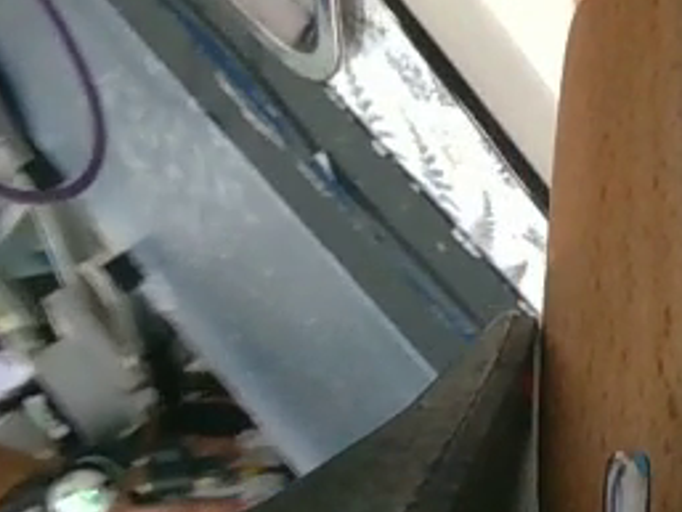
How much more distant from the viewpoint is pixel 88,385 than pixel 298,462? Around 29.9cm.
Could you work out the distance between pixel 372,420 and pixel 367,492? Around 57.8cm.
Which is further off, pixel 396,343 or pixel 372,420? Pixel 372,420.
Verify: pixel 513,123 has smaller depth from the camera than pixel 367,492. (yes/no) No.
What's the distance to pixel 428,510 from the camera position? Around 8.5cm.
